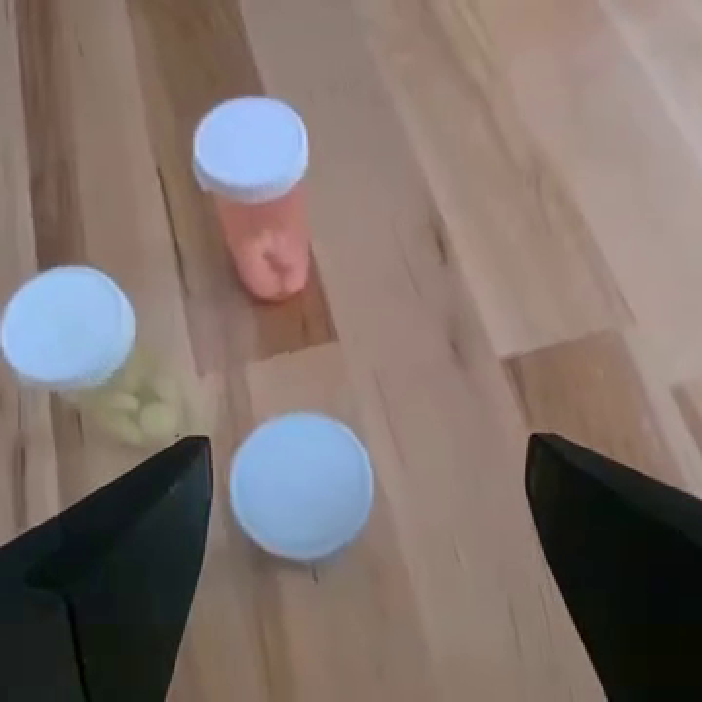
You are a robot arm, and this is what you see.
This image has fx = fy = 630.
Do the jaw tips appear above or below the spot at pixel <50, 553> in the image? above
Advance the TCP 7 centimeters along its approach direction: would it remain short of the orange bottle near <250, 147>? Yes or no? no
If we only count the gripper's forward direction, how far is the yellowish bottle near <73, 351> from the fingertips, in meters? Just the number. 0.019
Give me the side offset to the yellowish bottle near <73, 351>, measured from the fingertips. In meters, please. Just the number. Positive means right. -0.059
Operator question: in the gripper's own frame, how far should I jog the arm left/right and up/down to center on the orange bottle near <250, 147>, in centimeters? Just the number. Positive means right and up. [-2.7, 4.9]
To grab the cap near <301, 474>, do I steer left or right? left
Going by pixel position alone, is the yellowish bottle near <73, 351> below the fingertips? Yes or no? no
